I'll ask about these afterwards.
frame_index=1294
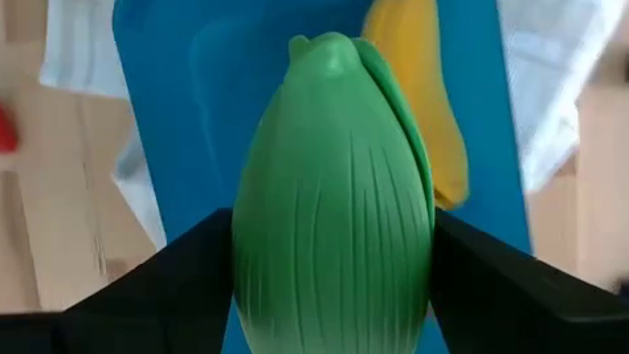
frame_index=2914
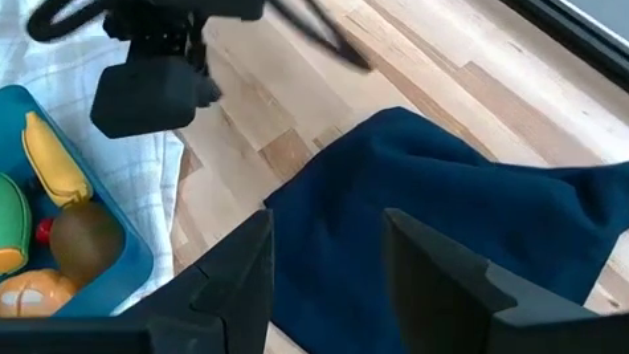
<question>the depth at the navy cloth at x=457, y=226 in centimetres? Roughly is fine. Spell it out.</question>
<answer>Thirty-two centimetres.</answer>
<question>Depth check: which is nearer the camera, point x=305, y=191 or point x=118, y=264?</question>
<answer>Point x=118, y=264.</answer>
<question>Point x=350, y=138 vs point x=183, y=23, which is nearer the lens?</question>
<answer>Point x=183, y=23.</answer>
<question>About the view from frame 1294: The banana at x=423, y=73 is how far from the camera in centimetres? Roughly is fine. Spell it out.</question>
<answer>Seventeen centimetres.</answer>
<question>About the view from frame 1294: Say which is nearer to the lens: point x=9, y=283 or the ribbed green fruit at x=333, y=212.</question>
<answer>The ribbed green fruit at x=333, y=212.</answer>
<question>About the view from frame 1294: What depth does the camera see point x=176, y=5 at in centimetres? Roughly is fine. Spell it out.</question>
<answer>Fifteen centimetres.</answer>
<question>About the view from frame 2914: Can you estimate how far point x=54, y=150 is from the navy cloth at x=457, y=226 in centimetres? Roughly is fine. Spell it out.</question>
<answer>Thirty-one centimetres.</answer>
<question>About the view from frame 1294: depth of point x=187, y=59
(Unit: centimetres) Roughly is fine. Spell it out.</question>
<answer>Twenty centimetres.</answer>
